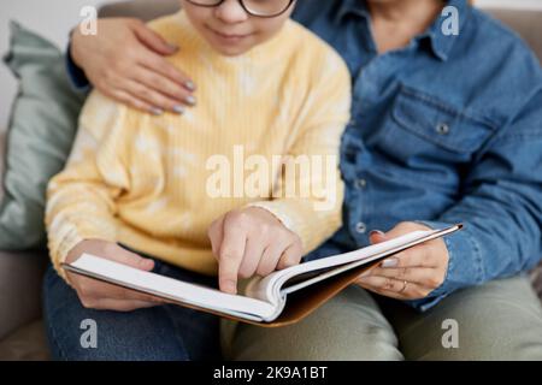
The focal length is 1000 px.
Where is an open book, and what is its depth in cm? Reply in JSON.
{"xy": [258, 290], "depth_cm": 95.3}
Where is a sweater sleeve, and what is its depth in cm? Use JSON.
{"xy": [316, 160], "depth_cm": 120.2}
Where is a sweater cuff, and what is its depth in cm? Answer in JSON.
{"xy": [302, 220], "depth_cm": 114.8}
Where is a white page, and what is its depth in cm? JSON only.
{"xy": [174, 288], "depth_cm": 90.3}
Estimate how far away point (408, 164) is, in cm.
128.0
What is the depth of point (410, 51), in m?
1.271
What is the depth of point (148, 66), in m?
1.231
